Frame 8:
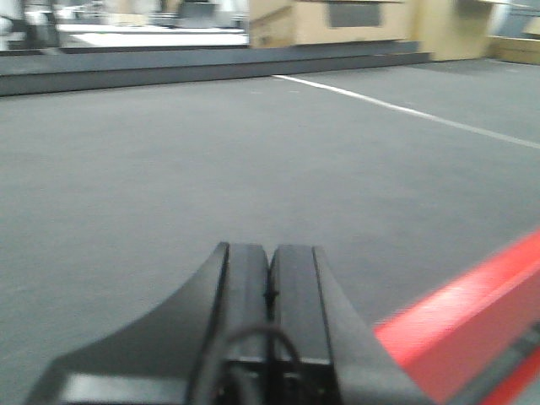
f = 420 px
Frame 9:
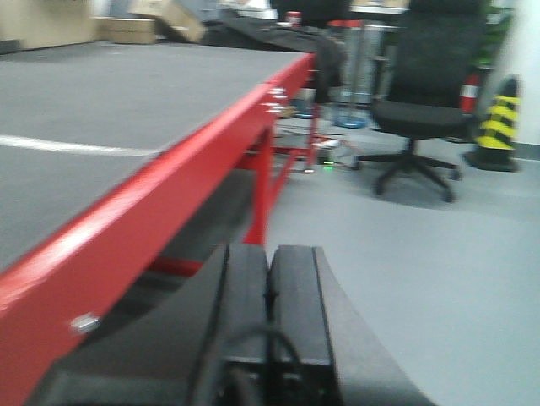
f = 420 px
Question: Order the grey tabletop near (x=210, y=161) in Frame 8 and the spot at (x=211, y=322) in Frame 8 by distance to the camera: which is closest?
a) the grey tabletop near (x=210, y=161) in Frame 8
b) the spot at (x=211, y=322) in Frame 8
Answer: b) the spot at (x=211, y=322) in Frame 8

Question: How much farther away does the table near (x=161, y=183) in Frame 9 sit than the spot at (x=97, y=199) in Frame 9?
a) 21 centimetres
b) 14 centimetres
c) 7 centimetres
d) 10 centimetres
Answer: c) 7 centimetres

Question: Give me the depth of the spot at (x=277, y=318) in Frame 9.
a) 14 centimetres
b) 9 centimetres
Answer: b) 9 centimetres

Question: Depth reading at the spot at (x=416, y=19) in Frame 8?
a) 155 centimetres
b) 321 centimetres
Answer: a) 155 centimetres

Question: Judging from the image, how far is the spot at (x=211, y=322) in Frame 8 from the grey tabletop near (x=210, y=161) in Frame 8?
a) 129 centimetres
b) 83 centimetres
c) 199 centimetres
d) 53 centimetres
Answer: d) 53 centimetres

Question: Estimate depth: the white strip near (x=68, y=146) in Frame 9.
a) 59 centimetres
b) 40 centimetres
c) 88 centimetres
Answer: a) 59 centimetres

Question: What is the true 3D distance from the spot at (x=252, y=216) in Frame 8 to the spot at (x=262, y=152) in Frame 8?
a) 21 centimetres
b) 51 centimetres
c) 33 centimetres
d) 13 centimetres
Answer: a) 21 centimetres

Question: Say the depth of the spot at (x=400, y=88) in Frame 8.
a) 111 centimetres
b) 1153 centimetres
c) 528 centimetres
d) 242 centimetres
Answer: a) 111 centimetres

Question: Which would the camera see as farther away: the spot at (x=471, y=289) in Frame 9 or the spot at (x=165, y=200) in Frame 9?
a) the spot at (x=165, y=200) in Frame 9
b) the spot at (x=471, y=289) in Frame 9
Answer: b) the spot at (x=471, y=289) in Frame 9

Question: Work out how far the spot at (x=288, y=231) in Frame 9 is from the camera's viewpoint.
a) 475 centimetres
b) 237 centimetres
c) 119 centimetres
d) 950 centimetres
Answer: b) 237 centimetres

